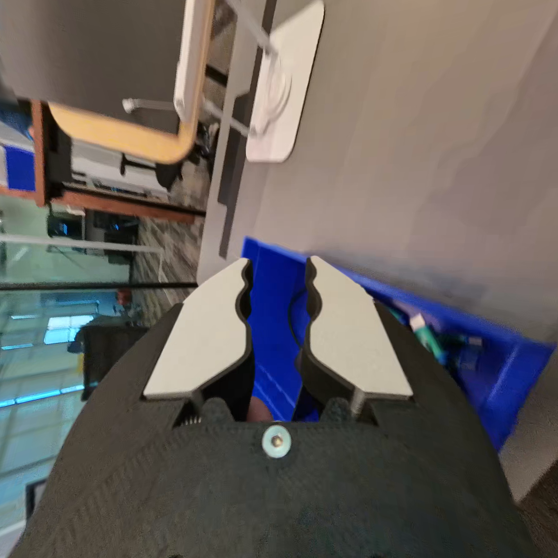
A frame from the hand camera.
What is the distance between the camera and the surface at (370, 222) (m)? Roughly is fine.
0.29
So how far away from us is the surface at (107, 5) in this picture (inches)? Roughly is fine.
12
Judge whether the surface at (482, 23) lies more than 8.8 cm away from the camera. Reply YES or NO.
YES
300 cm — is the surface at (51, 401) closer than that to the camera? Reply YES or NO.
NO
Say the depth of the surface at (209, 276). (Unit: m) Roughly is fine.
0.69
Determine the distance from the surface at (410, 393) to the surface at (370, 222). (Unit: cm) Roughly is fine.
26
